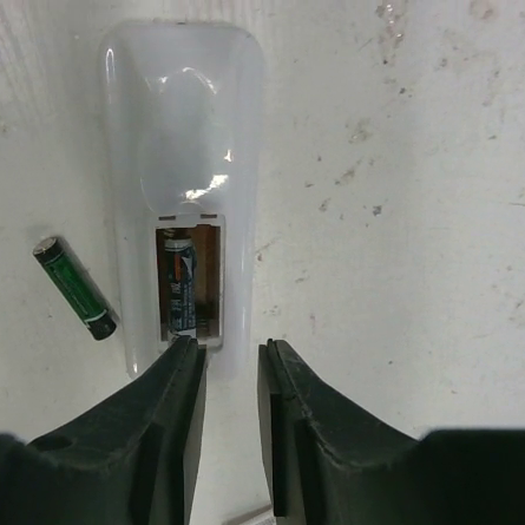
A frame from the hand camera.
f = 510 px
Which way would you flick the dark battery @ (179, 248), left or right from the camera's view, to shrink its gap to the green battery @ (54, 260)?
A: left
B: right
A: left
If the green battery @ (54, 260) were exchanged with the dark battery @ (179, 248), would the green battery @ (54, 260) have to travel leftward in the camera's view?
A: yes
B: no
B: no
